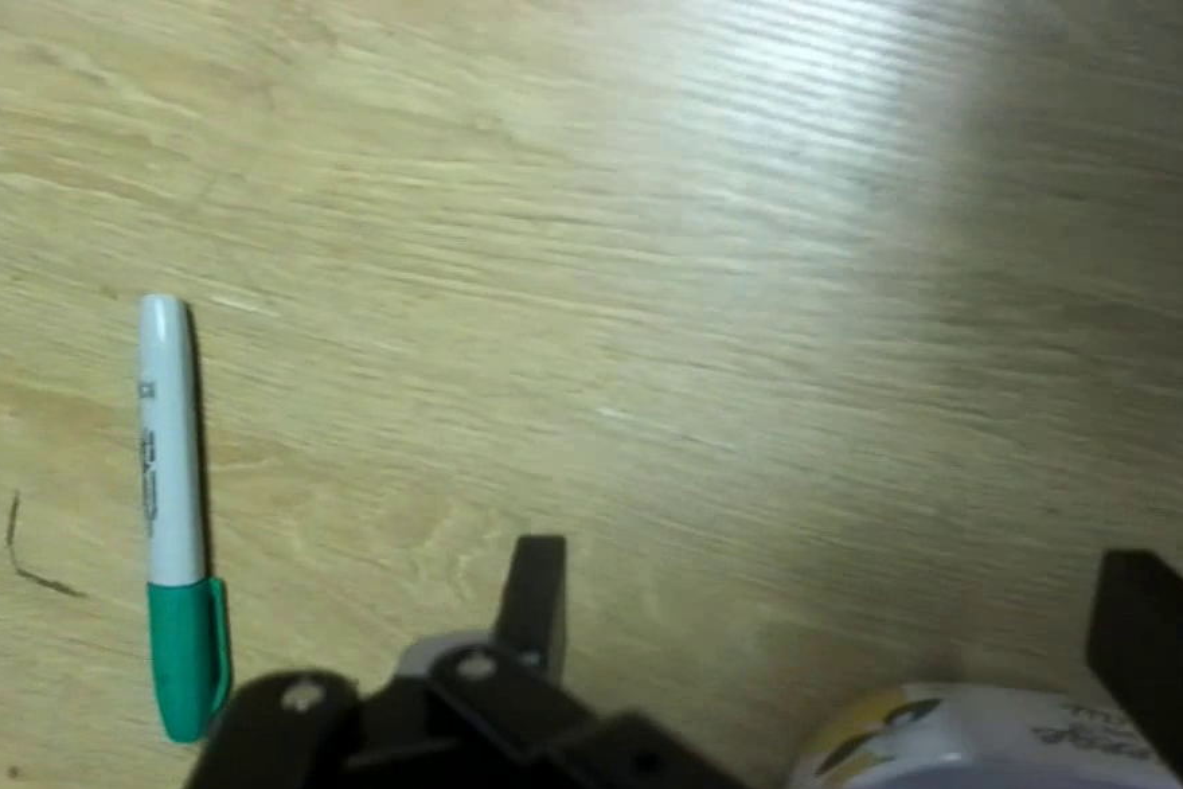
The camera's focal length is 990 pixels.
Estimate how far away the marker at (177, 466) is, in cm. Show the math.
Physical size ≈ 13.9 cm
Endpoints: (166, 296), (195, 740)
Size in the image = √((195 − 166)² + (740 − 296)²) = 445 px
Distance from the camera = focal length × physical size ÷ size in the image = 990 × 13.9 ÷ 445 = 30.9 cm
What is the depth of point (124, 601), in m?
0.318
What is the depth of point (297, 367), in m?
0.299
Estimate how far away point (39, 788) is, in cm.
33.4
